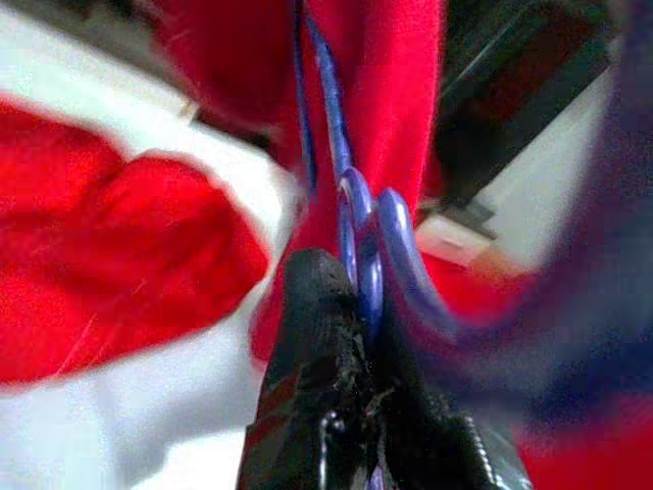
Which object lies further away from the lens, the surface at (106, 469) or the surface at (140, 163)? Answer: the surface at (140, 163)
From this vantage point, how far off is the surface at (128, 359) (centimeters)? Answer: around 26.0 cm
need distance the surface at (81, 449) to the surface at (83, 383)
Measure in centimeters. Answer: around 3.7 cm
Which is farther out, the surface at (68, 85) or the surface at (112, 359)? Answer: the surface at (68, 85)
How far into the scene is the surface at (81, 449), counting from the camera (centimeters)? Answer: around 21.1 cm
How far into the scene is the surface at (83, 383), counting from the camera (centimeters)? Answer: around 23.4 cm
